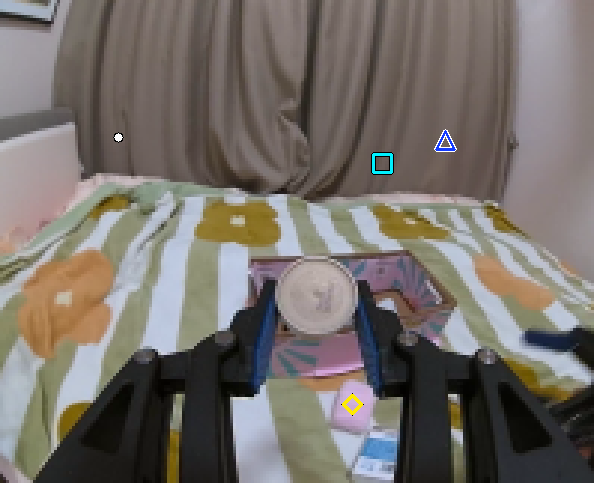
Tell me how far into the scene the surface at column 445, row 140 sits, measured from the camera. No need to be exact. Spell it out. forty-one inches
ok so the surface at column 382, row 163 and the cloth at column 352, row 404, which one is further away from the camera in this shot the surface at column 382, row 163
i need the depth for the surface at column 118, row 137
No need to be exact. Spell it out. thirty inches
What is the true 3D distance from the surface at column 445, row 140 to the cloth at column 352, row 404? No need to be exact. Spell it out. forty-six inches
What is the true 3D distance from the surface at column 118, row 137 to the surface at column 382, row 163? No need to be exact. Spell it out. forty-two inches
